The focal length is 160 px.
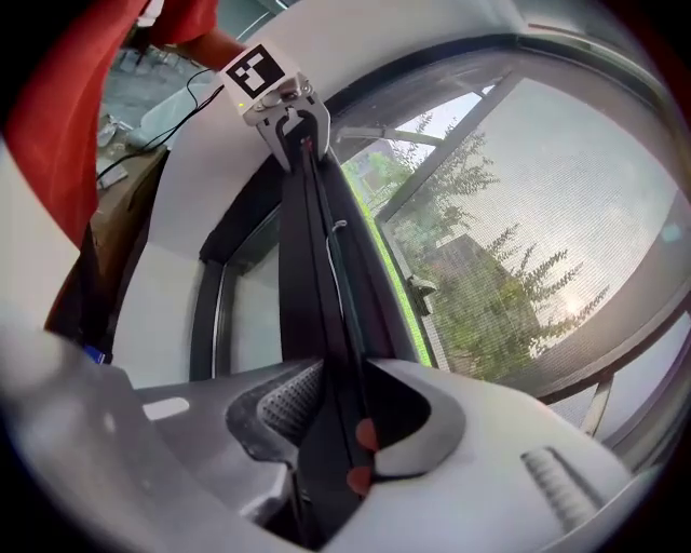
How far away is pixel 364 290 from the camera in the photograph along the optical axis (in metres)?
0.12

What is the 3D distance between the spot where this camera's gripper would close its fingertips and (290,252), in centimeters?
10.3

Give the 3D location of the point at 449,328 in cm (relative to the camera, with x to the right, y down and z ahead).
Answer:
(28.0, 13.9, 38.0)

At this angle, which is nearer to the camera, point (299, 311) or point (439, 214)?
point (299, 311)

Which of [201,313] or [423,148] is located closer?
[423,148]

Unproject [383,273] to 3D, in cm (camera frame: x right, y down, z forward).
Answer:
(2.9, -0.2, 11.6)

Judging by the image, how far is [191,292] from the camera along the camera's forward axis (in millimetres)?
542

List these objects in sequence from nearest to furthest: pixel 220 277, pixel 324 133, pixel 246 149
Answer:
pixel 324 133 → pixel 246 149 → pixel 220 277

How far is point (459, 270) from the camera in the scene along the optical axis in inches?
15.03

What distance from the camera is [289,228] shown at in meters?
0.18

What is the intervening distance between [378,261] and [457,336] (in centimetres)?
39.6

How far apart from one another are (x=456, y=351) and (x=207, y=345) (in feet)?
2.59

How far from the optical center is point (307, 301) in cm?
13.1

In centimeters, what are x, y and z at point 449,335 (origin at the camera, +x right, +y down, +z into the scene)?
(28.0, 15.6, 37.7)

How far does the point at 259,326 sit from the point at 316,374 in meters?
0.72

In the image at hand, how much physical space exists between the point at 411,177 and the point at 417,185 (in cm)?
3.1

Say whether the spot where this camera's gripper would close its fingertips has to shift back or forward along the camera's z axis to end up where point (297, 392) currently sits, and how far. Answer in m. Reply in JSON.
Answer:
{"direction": "back", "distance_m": 0.036}

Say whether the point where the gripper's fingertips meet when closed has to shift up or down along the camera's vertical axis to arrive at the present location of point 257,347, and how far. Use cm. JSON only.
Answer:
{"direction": "down", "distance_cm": 24.9}

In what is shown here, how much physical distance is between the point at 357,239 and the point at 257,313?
0.75 meters

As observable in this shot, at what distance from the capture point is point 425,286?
0.43 m

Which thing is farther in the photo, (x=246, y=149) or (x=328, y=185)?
(x=246, y=149)

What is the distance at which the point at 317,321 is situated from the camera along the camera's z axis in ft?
0.40

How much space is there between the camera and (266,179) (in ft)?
1.36

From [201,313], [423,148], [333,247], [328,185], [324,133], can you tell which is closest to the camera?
[333,247]

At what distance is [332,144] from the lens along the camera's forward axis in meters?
0.37

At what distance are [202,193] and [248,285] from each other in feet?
1.53

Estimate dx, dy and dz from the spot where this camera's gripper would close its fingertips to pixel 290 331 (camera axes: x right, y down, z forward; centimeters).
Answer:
(-3.8, -0.6, 2.7)
